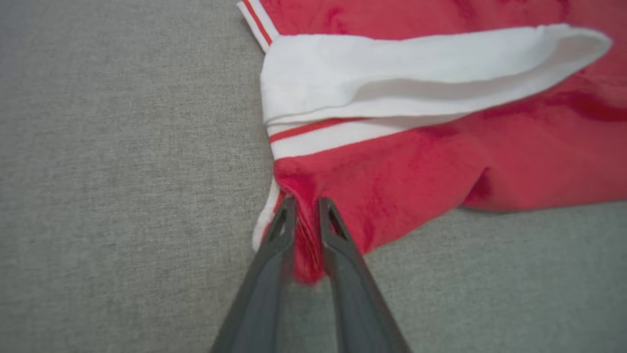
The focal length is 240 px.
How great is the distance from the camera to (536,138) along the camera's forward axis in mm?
127

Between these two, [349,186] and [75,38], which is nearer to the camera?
[349,186]

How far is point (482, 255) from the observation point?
0.109 metres

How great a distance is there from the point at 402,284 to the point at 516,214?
72 millimetres

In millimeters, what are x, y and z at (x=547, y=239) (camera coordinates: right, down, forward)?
(119, 36, 118)

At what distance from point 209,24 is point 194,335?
0.171 m

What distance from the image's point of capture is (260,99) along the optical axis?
127mm

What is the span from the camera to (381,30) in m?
0.149

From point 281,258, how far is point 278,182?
1.61 inches

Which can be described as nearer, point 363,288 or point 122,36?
point 363,288

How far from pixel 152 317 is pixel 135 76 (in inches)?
4.70

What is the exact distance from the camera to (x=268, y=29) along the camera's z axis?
14.3cm

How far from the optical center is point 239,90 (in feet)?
0.421

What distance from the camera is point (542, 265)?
4.46 inches

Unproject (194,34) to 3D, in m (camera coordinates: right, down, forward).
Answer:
(-0.073, -0.084, 0.147)

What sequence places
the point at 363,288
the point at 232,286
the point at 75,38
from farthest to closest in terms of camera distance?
1. the point at 75,38
2. the point at 232,286
3. the point at 363,288

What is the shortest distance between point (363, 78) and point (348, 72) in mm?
11

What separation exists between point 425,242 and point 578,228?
94mm

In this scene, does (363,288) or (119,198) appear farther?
(119,198)

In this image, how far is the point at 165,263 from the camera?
0.316ft

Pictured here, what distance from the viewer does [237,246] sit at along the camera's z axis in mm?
101

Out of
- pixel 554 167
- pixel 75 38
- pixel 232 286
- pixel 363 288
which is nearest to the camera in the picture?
pixel 363 288

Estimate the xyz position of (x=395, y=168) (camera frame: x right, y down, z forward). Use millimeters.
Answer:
(38, -1, 112)
